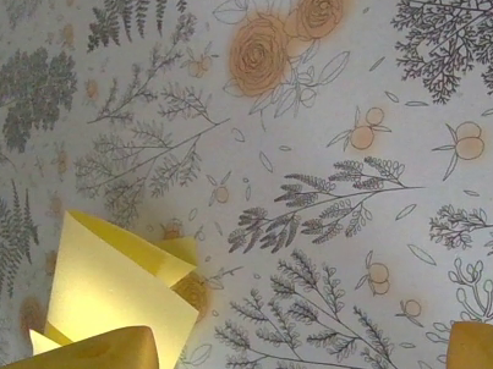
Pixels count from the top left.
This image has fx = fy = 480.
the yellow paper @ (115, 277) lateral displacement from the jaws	4.0 inches left
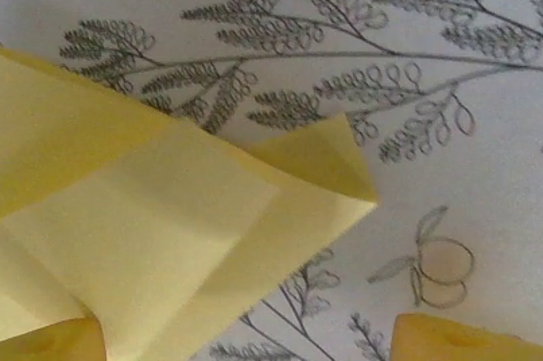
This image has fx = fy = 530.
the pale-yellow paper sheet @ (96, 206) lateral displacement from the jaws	1.2 inches left
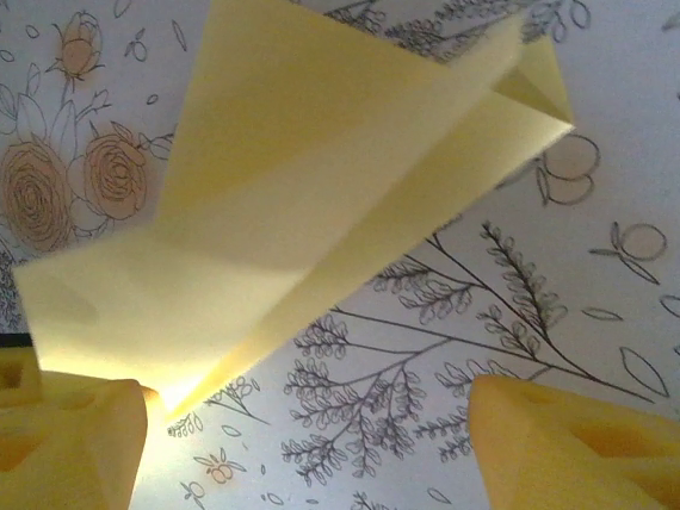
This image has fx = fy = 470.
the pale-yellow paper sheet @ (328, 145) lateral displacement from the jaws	0.2 inches right
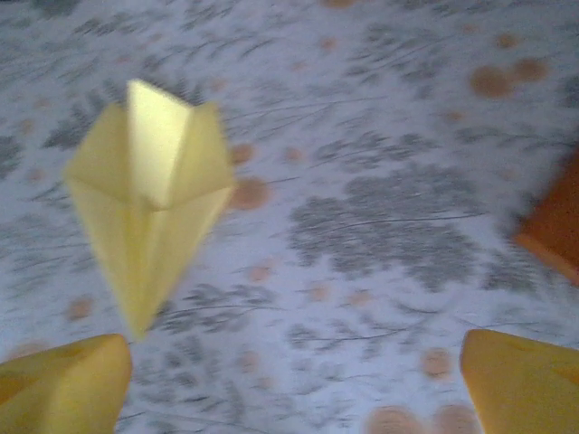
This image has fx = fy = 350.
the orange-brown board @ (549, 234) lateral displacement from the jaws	7.2 inches right
